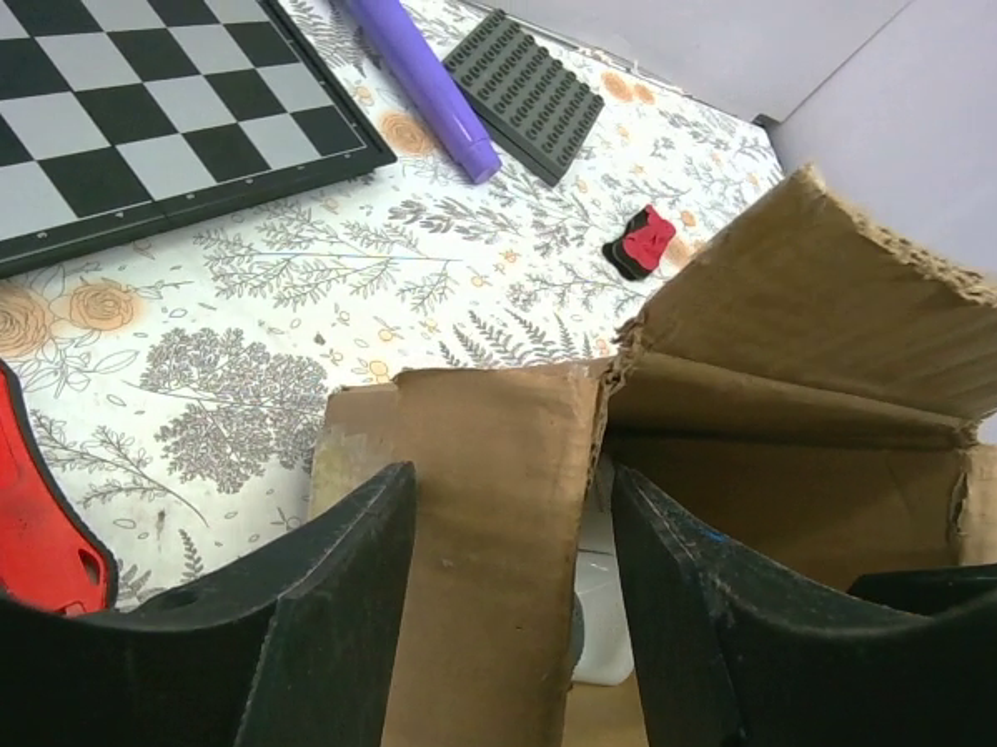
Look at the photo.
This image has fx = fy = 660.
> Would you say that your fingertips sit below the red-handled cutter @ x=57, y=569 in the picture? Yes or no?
no
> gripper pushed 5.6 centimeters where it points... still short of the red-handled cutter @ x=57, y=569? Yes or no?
no
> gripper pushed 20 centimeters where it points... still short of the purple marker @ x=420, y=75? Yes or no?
yes
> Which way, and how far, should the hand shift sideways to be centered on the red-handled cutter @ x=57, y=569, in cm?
left by 17.6
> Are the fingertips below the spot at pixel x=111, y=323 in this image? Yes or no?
yes
